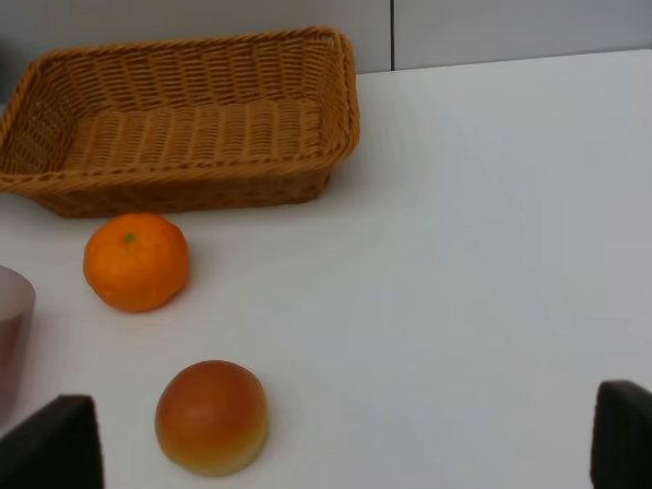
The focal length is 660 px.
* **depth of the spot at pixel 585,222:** 48 centimetres
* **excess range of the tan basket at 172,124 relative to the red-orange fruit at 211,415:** 23 centimetres
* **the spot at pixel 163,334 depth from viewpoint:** 45 centimetres
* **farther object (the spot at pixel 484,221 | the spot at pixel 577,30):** the spot at pixel 577,30
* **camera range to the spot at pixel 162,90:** 59 centimetres
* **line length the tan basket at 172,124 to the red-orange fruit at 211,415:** 31 centimetres
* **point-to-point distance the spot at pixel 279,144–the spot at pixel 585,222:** 25 centimetres
